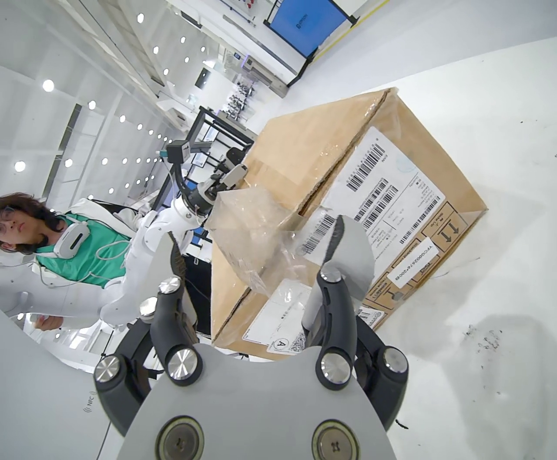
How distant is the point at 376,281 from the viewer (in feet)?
0.59

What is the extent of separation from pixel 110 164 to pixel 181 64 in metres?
3.05

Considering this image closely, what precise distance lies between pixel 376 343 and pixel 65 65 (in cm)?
521.7

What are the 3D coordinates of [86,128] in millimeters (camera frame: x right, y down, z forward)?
(-3551, -1863, 3970)

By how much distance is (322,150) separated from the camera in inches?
6.34

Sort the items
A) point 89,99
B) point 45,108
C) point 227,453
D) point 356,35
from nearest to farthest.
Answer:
point 227,453
point 356,35
point 45,108
point 89,99

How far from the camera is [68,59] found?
122.98 inches

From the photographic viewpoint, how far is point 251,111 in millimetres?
5103

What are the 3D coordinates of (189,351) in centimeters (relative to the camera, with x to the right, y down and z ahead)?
(-2.3, 3.8, 6.1)

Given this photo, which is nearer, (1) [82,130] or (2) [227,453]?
(2) [227,453]

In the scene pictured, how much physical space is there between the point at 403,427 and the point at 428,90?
16.66 inches

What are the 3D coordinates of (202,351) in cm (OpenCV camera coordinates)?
(-2.0, 4.0, 6.4)

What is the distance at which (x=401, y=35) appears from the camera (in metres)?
1.67

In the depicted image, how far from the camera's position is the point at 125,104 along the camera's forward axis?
461.8 cm

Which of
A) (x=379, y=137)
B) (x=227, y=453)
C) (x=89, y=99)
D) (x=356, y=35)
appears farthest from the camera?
(x=89, y=99)

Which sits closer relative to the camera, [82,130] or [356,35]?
[356,35]

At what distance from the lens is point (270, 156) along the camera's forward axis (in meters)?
0.29

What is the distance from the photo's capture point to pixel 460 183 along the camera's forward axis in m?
0.16

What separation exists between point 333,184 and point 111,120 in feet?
19.36

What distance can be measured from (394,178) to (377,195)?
0.054ft

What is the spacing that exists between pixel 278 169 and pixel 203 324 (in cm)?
94.7

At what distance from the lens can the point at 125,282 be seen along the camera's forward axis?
52.8 centimetres

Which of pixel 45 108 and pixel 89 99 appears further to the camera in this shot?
pixel 89 99
